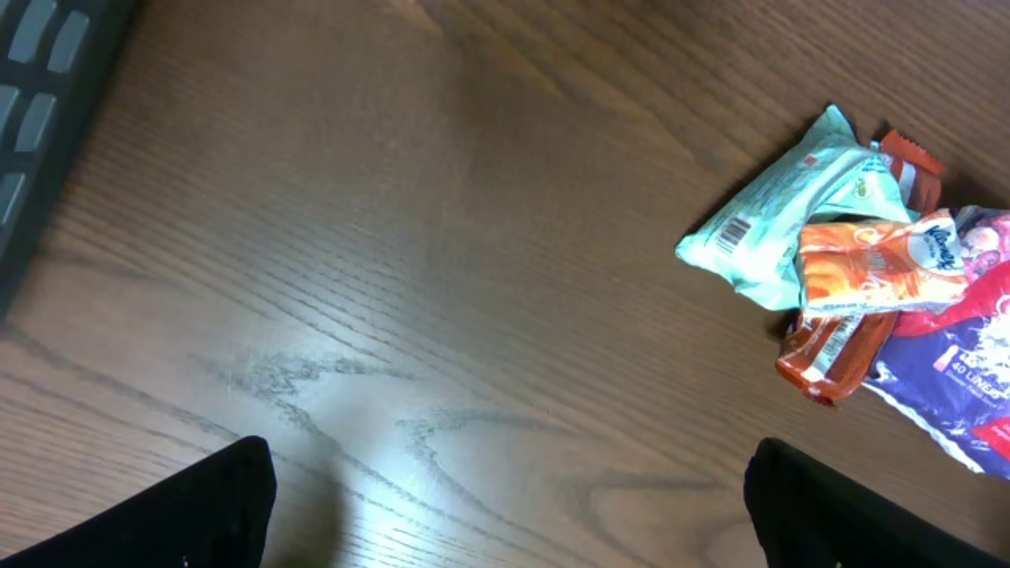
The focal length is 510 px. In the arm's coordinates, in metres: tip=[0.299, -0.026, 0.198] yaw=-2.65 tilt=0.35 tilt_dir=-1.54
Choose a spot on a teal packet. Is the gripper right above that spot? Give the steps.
Teal packet: pixel (789, 213)
Going straight down, the gripper lands at: (450, 289)
Error right in the image ≈ 0.179 m
Error up in the image ≈ 0.047 m
Image right, in the arm's axes = (cos(yaw), sin(yaw)) = (cos(-2.65), sin(-2.65)) = (-0.882, -0.472)
Image up, in the arm's axes = (-sin(yaw), cos(yaw)) = (0.472, -0.882)
Move = error right × image right + error up × image up = 0.179 × (-0.882, -0.472) + 0.047 × (0.472, -0.882) = (-0.136, -0.126) m
Goal = tip + move = (0.299, -0.026) + (-0.136, -0.126) = (0.163, -0.152) m
Length of the move = √((-0.136)² + (-0.126)²) = 0.185 m
Lined up (within 0.02 m)? 0.185 ≥ 0.02, so no
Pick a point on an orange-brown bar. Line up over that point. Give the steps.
Orange-brown bar: pixel (829, 347)
Going straight down, the gripper lands at: (450, 289)
Error right in the image ≈ 0.222 m
Error up in the image ≈ -0.032 m
Image right, in the arm's axes = (cos(yaw), sin(yaw)) = (cos(-2.65), sin(-2.65)) = (-0.882, -0.472)
Image up, in the arm's axes = (-sin(yaw), cos(yaw)) = (0.472, -0.882)
Move = error right × image right + error up × image up = 0.222 × (-0.882, -0.472) + (-0.032) × (0.472, -0.882) = (-0.211, -0.077) m
Goal = tip + move = (0.299, -0.026) + (-0.211, -0.077) = (0.088, -0.103) m
Length of the move = √((-0.211)² + (-0.077)²) = 0.225 m
Lined up already (within 0.02 m)? 0.225 ≥ 0.02, so no
